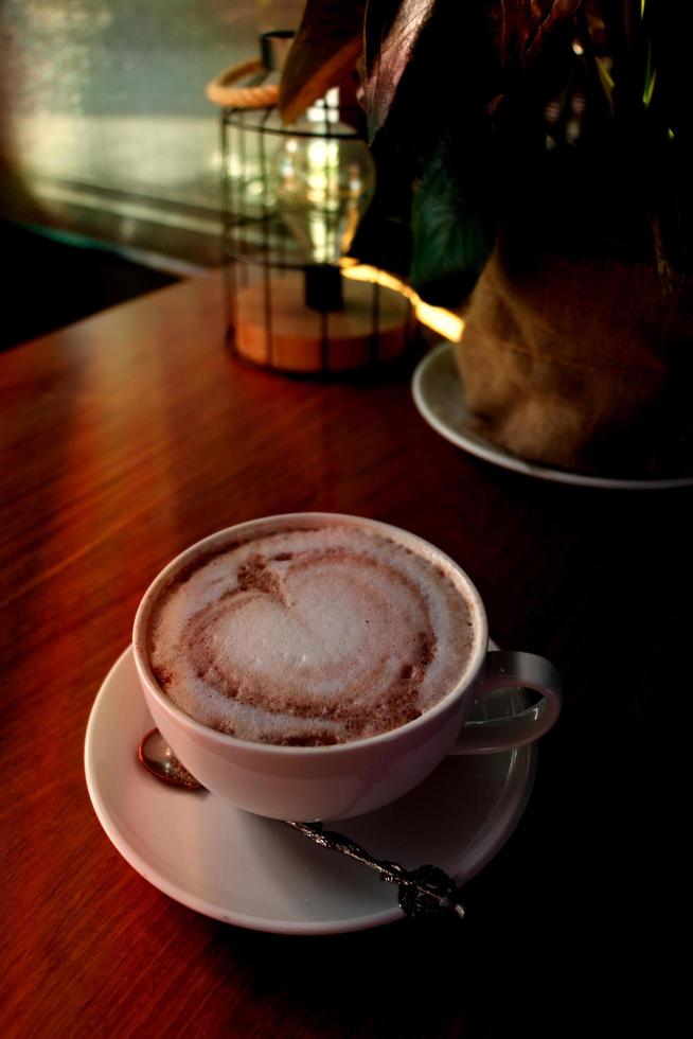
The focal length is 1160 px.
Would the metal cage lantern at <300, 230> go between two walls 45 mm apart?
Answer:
no
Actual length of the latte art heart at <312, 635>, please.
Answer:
My estimate is 107 mm.
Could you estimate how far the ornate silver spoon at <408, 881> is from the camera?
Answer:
Approximately 349 mm.
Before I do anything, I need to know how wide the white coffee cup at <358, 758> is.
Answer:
Probably around 123 mm.
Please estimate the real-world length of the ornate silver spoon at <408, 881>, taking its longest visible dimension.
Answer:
Roughly 111 mm.
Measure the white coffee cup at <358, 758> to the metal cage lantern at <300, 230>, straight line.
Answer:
They're about 486 mm apart.
